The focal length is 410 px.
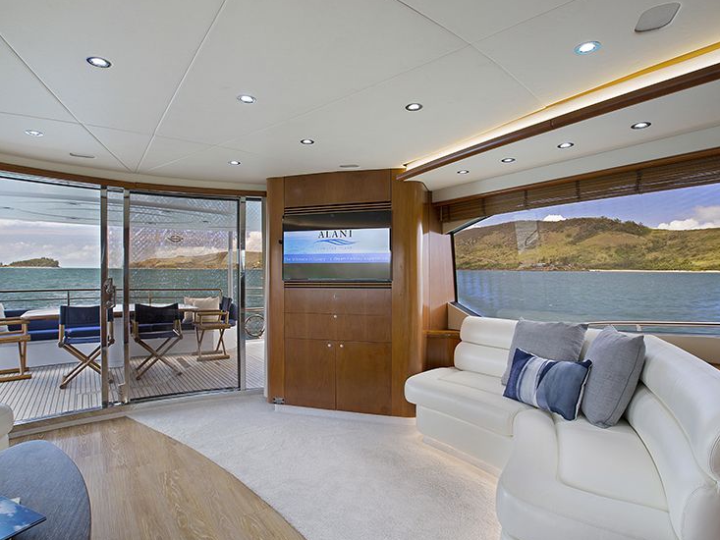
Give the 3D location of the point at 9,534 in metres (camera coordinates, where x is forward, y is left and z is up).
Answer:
(1.44, 1.22, -0.93)

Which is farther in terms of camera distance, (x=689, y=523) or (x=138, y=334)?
(x=138, y=334)

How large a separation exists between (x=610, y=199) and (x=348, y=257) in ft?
7.73

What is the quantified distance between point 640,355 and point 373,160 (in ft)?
8.36

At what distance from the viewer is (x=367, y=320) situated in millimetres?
4090

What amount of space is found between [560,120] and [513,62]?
2.37ft

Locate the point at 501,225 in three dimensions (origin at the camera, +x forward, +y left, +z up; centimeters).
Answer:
(420, -144, 45)

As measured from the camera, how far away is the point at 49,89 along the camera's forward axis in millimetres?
2310

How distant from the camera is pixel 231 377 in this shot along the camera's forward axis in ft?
17.3

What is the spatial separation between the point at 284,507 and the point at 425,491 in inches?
35.6

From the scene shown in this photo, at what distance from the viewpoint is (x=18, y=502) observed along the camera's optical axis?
1681 millimetres

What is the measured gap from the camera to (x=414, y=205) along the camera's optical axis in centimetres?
404

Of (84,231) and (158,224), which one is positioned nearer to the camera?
(158,224)

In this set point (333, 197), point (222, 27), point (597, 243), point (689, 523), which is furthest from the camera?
point (333, 197)

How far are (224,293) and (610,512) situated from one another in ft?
14.5

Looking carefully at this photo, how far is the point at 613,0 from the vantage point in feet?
5.03

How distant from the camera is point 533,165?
354cm

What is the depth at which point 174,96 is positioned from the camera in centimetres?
241

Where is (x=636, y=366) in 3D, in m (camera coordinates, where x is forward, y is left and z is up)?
(2.38, -1.61, -0.56)

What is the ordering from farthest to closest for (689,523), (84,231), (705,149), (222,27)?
(84,231)
(705,149)
(222,27)
(689,523)

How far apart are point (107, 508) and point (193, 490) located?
0.48 m

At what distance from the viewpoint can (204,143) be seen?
3.30 metres

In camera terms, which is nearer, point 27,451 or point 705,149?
point 27,451
